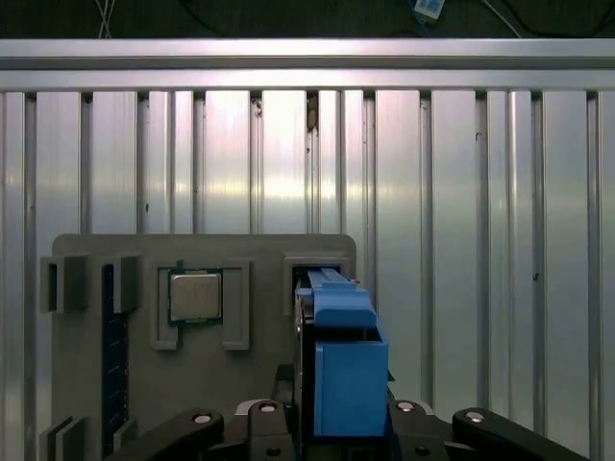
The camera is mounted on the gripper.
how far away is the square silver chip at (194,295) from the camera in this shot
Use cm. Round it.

25 centimeters

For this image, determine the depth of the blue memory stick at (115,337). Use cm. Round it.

24 centimeters

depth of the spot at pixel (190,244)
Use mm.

258 millimeters

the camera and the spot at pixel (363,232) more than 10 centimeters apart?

yes

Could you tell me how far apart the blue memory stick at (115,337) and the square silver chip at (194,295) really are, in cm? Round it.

6 centimeters

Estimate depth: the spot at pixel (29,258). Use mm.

268 millimeters

